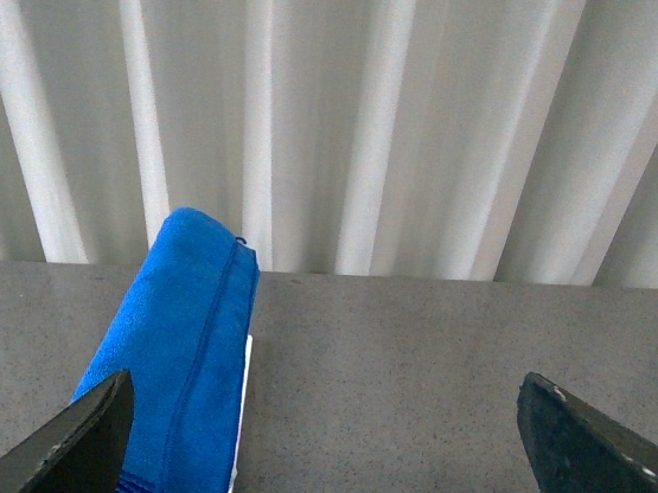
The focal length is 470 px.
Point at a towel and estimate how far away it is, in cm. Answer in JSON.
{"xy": [178, 369], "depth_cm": 31.9}
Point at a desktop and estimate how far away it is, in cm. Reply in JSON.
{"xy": [397, 404], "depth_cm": 49.2}
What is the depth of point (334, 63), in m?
0.577
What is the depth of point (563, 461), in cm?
8.6
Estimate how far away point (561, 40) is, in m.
0.540
